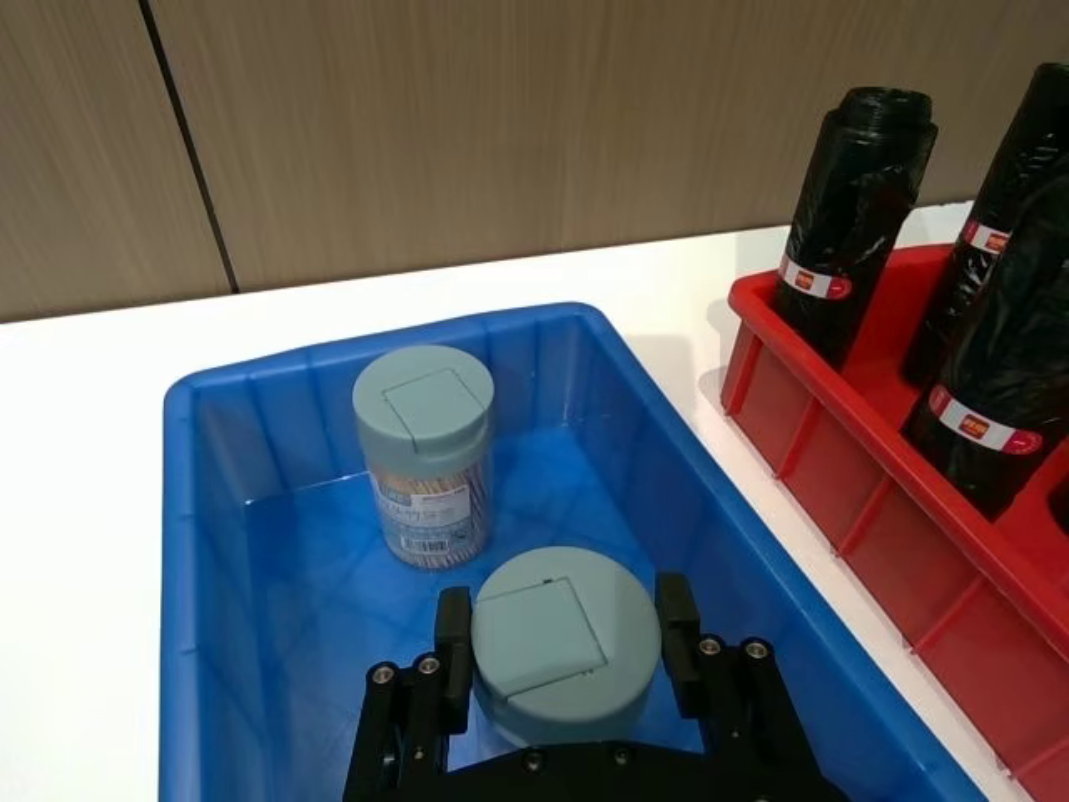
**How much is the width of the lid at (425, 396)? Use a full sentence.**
The physical width of the lid at (425, 396) comes out to 2 inches.

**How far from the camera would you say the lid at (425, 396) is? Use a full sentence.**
Seen from the camera, the lid at (425, 396) lies at a depth of 9 inches.

